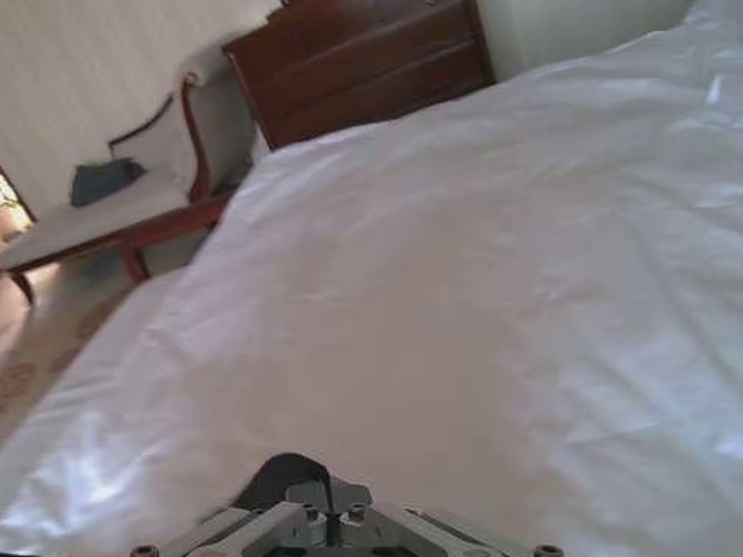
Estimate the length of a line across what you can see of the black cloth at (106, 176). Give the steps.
Real span ~ 43.7 cm
Endpoints: (71, 189), (141, 165)
Apparent span = sqrt((141 - 71)**2 + (189 - 165)**2) = 74 px
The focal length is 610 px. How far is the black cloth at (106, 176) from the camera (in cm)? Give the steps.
Depth = focal length * real span / apparent span = 610 * 43.7 / 74 = 360.2 cm
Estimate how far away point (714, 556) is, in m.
0.379
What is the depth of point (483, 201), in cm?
89.4
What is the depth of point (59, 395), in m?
1.401
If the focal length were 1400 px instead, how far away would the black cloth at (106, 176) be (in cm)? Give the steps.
Depth = focal length * real span / apparent span = 1400 * 43.7 / 74 = 826.8 cm
